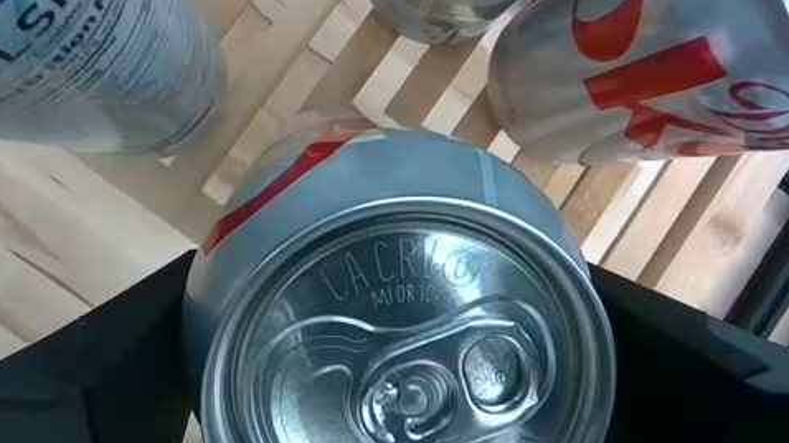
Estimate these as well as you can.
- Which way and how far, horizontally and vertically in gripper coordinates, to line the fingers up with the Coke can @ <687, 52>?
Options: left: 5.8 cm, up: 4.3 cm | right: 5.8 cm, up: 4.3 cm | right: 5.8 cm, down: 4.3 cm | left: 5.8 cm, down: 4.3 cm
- right: 5.8 cm, up: 4.3 cm
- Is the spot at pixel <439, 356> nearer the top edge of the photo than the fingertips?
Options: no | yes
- no
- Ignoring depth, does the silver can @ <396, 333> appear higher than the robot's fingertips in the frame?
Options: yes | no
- no
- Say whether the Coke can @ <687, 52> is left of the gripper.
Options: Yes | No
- No
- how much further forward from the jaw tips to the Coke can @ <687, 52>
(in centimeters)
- 1.1 cm.
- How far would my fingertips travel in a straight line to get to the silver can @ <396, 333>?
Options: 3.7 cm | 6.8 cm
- 3.7 cm
